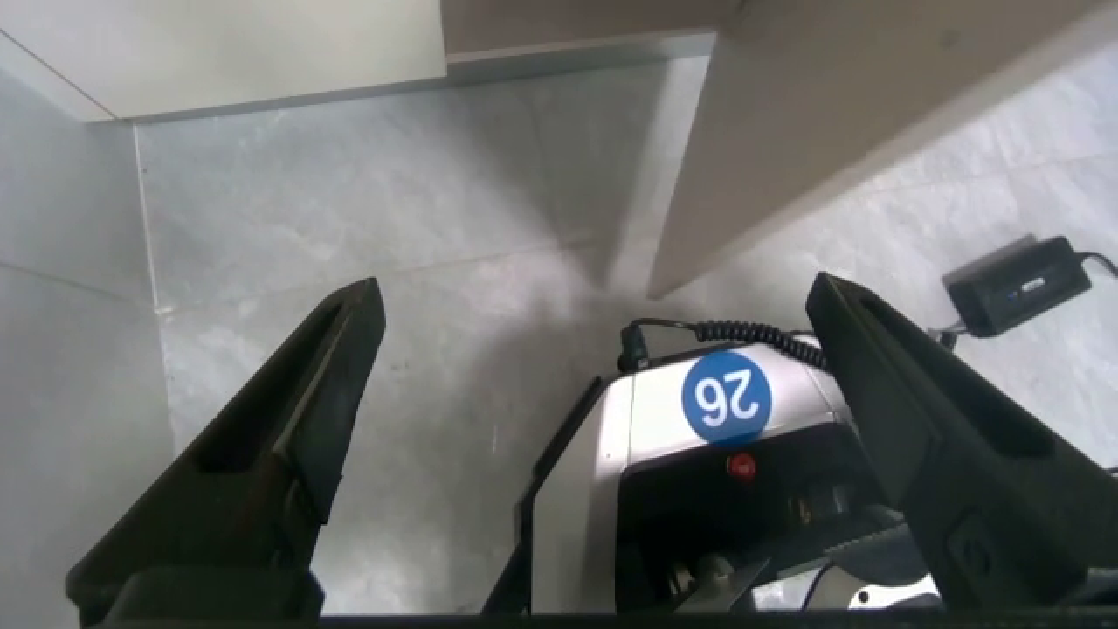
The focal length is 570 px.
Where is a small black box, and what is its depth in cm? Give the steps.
Location: (1031, 280)
Endpoints: (961, 313), (1078, 255)
Span in the image = √((1078 - 961)² + (313 - 255)²) = 131 px
True span ≈ 21.4 cm
Distance from the camera = focal length · true span / span in the image = 570 · 21.4 / 131 = 93.1 cm
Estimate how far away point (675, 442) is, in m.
0.580
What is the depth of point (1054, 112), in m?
1.013
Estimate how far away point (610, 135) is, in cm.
88.6
